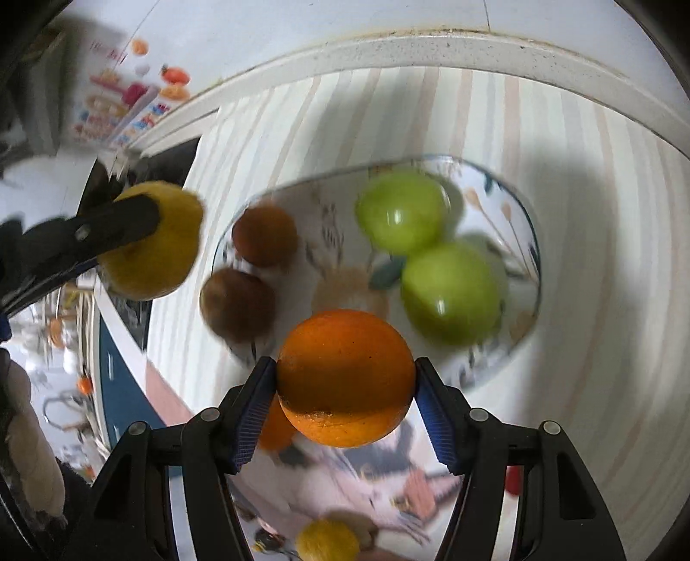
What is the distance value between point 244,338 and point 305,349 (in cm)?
11.7

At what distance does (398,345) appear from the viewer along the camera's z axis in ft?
0.33

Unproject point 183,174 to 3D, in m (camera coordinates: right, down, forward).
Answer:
(-0.273, -0.204, 0.364)

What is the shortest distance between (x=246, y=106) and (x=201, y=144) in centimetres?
10.8

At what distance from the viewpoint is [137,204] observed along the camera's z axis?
8.2 centimetres

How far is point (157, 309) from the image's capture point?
361mm

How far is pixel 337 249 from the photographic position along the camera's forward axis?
0.21 metres

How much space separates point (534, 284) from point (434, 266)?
0.215 ft

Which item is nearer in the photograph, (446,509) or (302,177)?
(446,509)

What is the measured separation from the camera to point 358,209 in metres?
0.16

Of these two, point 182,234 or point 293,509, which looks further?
point 293,509

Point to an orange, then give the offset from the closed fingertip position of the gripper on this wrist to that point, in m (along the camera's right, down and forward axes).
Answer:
(345, 378), offset (0.000, -0.007, -0.038)

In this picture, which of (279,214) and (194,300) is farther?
(194,300)

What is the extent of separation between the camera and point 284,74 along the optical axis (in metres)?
0.26

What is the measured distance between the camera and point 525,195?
152mm

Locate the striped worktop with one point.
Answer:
(604, 302)

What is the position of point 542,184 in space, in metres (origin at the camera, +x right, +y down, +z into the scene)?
(0.149, -0.082, 0.145)

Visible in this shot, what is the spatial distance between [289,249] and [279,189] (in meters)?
0.06

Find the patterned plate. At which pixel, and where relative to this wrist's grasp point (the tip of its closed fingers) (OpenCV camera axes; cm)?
(519, 209), offset (10.6, -8.8, 0.0)

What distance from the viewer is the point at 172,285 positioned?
0.358 ft
